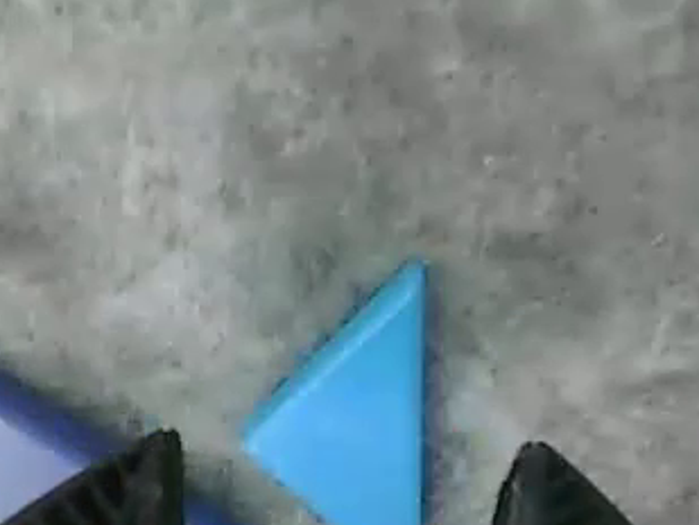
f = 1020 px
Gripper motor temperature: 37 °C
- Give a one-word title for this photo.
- Reaching
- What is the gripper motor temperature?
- 37 °C
- Tell me if the light-blue triangle @ column 367, row 426 is nearer to the camera than 7 cm. True or false?
- False.
- Find the real distance, not the image one, between the light-blue triangle @ column 367, row 426 and the surface at column 439, row 496. Use centimeters.
- 2.0 cm.
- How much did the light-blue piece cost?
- Can't tell from the photo.
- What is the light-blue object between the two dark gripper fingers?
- It is a flat light-blue piece with a pointed, triangular shape.
- Depth to the surface at column 372, row 50, please. Use centimeters.
- 12.9 cm.
- What's the depth of the surface at column 442, row 186 in this frame? Use centimeters.
- 13.6 cm.
